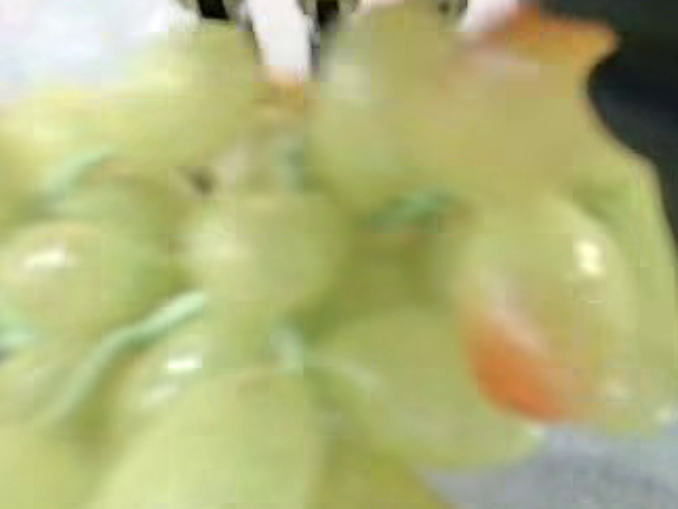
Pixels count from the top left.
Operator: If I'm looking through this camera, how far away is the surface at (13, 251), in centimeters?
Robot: 10.3 cm from the camera.
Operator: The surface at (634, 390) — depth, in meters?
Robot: It's about 0.091 m away.
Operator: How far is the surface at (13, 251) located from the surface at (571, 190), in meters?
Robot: approx 0.083 m
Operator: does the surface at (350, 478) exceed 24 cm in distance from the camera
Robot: No
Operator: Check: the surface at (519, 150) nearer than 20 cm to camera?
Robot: Yes
